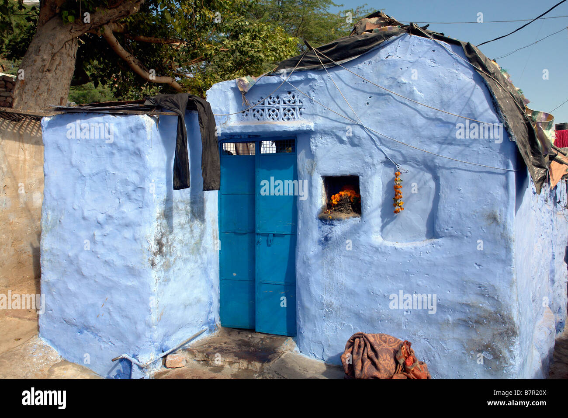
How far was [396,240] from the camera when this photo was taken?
4590mm

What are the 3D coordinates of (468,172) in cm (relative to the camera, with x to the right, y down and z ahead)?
(202, -40, 420)

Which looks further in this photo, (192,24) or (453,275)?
(192,24)

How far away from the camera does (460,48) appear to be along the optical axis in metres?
4.27

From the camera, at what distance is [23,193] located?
714 cm

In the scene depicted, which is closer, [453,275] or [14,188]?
[453,275]

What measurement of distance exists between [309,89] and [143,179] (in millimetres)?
2355

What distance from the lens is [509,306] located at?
4.03m

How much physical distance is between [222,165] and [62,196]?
7.17 ft

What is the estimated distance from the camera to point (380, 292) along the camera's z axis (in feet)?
15.0

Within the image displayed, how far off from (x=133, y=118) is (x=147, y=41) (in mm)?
5732

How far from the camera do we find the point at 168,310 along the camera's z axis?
4.88m

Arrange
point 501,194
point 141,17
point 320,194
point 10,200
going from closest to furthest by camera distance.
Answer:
point 501,194, point 320,194, point 10,200, point 141,17

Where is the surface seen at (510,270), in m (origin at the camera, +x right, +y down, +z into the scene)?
(2.36, 0.64, 4.00)

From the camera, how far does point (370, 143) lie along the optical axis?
4.62 metres

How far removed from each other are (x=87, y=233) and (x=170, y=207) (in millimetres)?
1188

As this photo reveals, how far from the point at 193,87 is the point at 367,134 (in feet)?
22.6

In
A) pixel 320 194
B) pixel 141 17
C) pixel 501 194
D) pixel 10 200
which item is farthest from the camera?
pixel 141 17

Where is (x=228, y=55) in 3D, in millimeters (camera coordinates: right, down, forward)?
(-1431, -3935, 9844)

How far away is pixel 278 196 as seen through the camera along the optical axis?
17.1 feet

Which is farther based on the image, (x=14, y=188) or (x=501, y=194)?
(x=14, y=188)

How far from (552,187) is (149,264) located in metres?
6.05

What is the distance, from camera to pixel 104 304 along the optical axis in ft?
16.3
